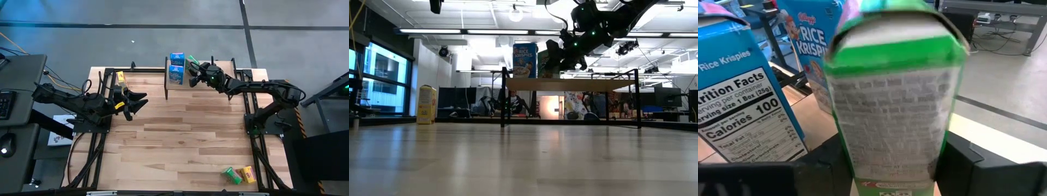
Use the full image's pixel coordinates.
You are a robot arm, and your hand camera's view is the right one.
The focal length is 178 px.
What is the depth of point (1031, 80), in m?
1.815
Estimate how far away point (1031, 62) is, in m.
2.079
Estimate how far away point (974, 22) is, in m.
2.299
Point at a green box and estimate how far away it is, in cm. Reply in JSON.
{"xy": [888, 103], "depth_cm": 5.6}
